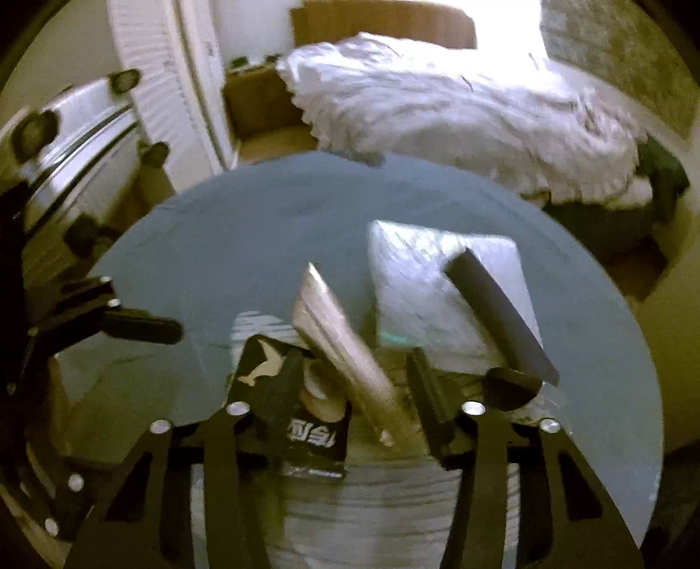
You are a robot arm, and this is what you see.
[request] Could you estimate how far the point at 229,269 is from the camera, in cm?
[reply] 19.3cm
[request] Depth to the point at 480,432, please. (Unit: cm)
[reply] 6.4cm
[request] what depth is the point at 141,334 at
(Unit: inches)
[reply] 4.9in
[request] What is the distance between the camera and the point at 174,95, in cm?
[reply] 67.7cm
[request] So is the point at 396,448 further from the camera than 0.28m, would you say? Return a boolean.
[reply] false
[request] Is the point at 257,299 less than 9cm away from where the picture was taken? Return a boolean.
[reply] false
